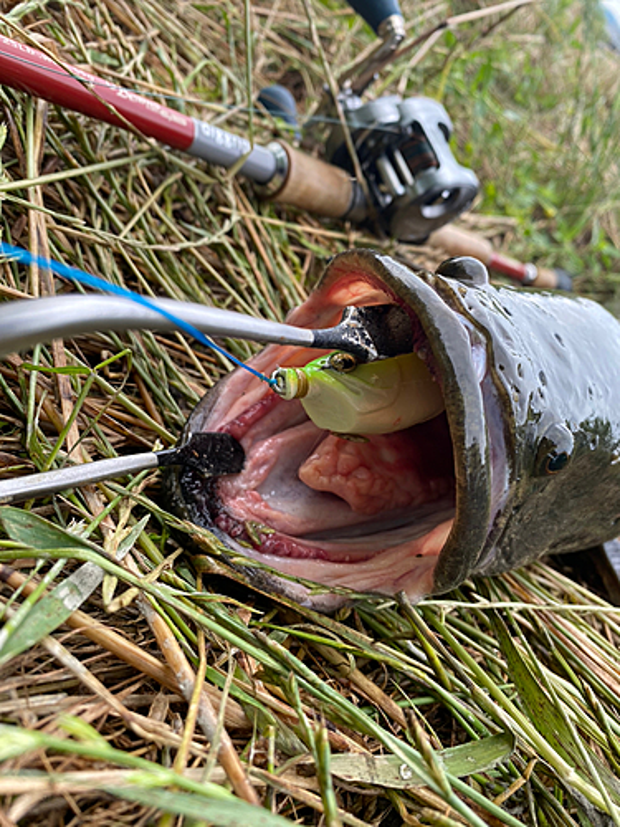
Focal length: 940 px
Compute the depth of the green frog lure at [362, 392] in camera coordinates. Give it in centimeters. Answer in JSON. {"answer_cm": 23.0}
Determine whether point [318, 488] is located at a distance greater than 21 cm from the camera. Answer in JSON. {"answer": true}
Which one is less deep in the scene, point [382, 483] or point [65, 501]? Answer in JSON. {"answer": "point [65, 501]"}
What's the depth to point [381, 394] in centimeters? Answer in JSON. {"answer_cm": 23.1}
